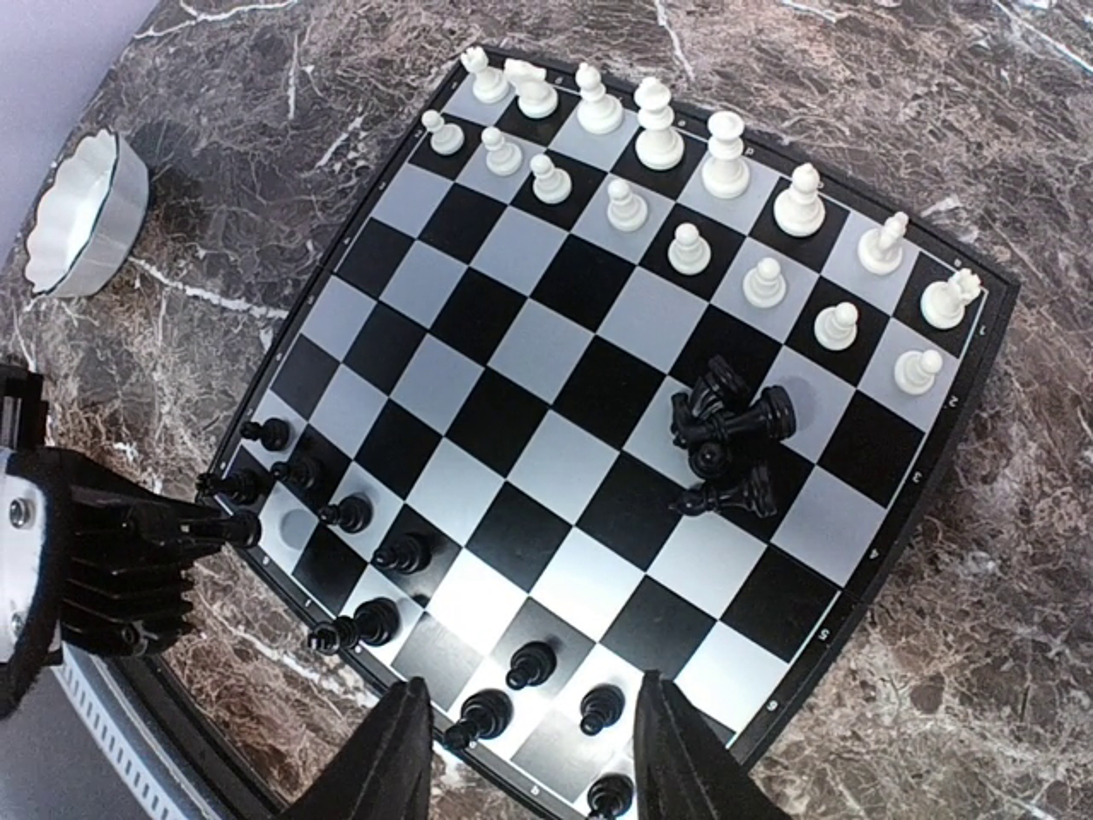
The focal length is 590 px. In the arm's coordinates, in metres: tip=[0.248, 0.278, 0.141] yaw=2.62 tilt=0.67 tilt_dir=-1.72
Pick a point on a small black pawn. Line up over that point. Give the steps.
Small black pawn: pixel (602, 708)
Going straight down, the gripper lands at: (622, 607)
Offset right in the picture ≈ -0.007 m
Offset up in the picture ≈ -0.038 m
Picture right, in the arm's axes = (cos(yaw), sin(yaw)) = (cos(2.62), sin(2.62)) = (-0.867, 0.498)
Picture up, in the arm's axes = (-sin(yaw), cos(yaw)) = (-0.498, -0.867)
Move = offset right × picture right + offset up × picture up = -0.007 × (-0.867, 0.498) + (-0.038) × (-0.498, -0.867) = (0.025, 0.029) m
Goal = tip + move = (0.248, 0.278) + (0.025, 0.029) = (0.273, 0.307) m
Distance to move = √(0.025² + 0.029²) = 0.038 m
Already lined up (within 0.02 m)? 0.038 ≥ 0.02, so no
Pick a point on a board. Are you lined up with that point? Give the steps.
Board: pixel (480, 357)
Going straight down, the gripper lands at: (622, 607)
Offset right in the picture ≈ -0.054 m
Offset up in the picture ≈ 0.097 m
Picture right, in the arm's axes = (cos(yaw), sin(yaw)) = (cos(2.62), sin(2.62)) = (-0.867, 0.498)
Picture up, in the arm's axes = (-sin(yaw), cos(yaw)) = (-0.498, -0.867)
Move = offset right × picture right + offset up × picture up = -0.054 × (-0.867, 0.498) + 0.097 × (-0.498, -0.867) = (-0.001, -0.111) m
Goal = tip + move = (0.248, 0.278) + (-0.001, -0.111) = (0.247, 0.167) m
Distance to move = √((-0.001)² + (-0.111)²) = 0.111 m
Lined up (within 0.02 m)? 0.111 ≥ 0.02, so no
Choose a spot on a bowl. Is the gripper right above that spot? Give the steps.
Bowl: pixel (93, 234)
Going straight down, the gripper lands at: (622, 607)
Offset right in the picture ≈ -0.335 m
Offset up in the picture ≈ 0.207 m
Picture right, in the arm's axes = (cos(yaw), sin(yaw)) = (cos(2.62), sin(2.62)) = (-0.867, 0.498)
Picture up, in the arm's axes = (-sin(yaw), cos(yaw)) = (-0.498, -0.867)
Move = offset right × picture right + offset up × picture up = -0.335 × (-0.867, 0.498) + 0.207 × (-0.498, -0.867) = (0.187, -0.346) m
Goal = tip + move = (0.248, 0.278) + (0.187, -0.346) = (0.435, -0.068) m
Distance to move = √(0.187² + (-0.346)²) = 0.393 m
Lined up (within 0.02 m)? 0.393 ≥ 0.02, so no
